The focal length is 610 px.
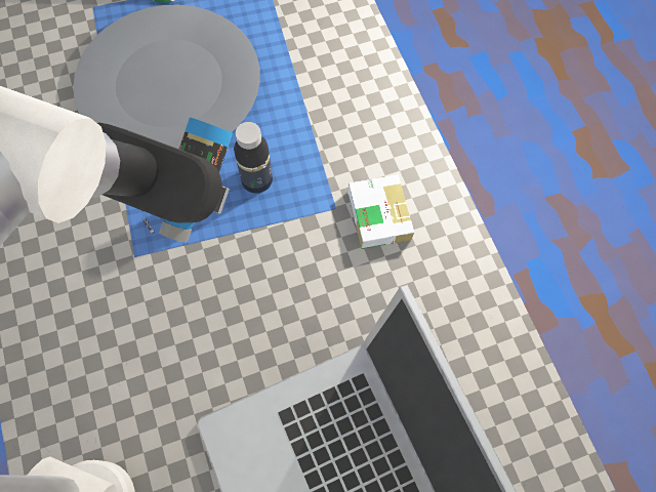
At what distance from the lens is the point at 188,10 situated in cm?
92.9

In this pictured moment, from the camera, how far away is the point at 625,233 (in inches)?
65.05

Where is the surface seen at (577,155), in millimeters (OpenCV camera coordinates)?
(707, -257, 1738)

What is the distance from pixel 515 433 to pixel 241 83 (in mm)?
594

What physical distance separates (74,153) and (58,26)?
2.249 feet

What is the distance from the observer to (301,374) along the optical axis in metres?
0.734

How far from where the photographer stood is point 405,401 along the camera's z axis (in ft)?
2.191

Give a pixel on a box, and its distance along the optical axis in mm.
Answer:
(380, 211), 799 mm

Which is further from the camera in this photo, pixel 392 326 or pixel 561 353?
pixel 561 353

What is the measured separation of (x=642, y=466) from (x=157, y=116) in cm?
132.5

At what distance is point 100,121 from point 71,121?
0.545 metres

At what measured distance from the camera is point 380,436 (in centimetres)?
71.0

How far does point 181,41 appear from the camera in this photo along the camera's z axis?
92.0cm

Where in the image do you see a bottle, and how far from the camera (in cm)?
[252, 158], 75.2 cm

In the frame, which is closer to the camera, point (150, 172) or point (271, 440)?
point (150, 172)

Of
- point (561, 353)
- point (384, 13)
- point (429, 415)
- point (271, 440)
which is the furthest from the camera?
point (384, 13)

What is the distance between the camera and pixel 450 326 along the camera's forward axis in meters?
0.771

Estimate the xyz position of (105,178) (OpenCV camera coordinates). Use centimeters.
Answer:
(-15.4, -4.6, 42.4)

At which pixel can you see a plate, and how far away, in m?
(167, 73), 0.899 m

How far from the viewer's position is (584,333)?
60.94 inches
